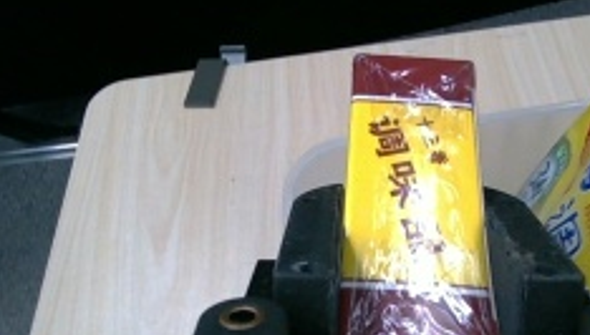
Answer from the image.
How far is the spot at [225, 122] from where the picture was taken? around 0.372 metres
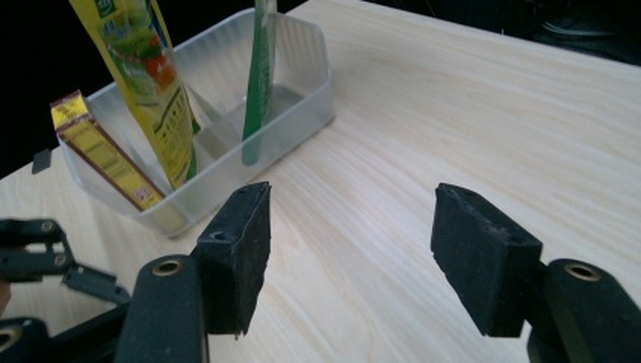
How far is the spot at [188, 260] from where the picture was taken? around 0.067 metres
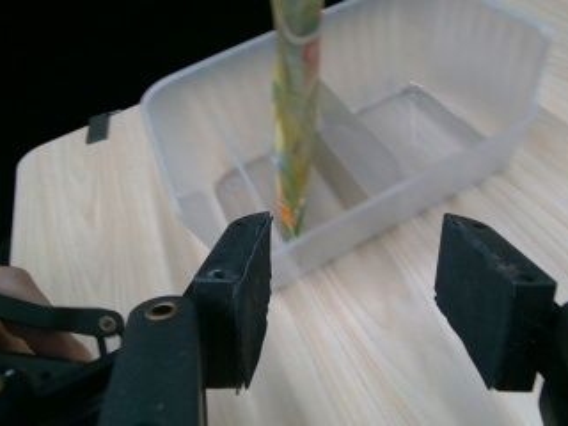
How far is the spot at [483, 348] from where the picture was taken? around 0.079 metres
